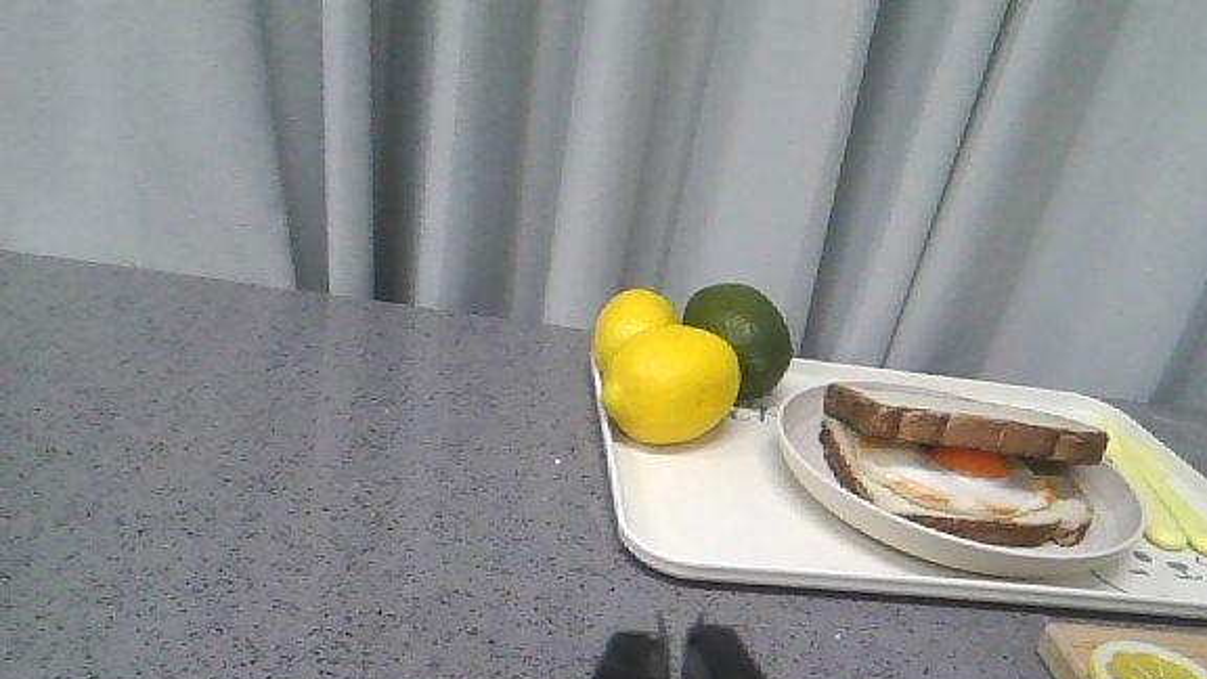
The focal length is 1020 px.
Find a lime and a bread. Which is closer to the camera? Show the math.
Lime: at (738, 313), depth ≈ 61.3 cm
Bread: at (891, 413), depth ≈ 51.9 cm
Compare the depths: 51.9 < 61.3
Answer: bread
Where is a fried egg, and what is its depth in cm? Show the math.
Location: (985, 487)
Edge pixels: (862, 469), (1055, 495)
Apparent span = √((1055 - 862)² + (495 - 469)²) = 195 px
Actual span ≈ 10.6 cm
Distance from the camera = focal length · actual span / apparent span = 1020 · 10.6 / 195 = 55.4 cm
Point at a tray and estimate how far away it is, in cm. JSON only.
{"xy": [715, 512], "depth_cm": 51.1}
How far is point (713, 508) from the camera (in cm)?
51.5
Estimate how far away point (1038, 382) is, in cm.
81.9
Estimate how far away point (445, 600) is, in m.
0.41
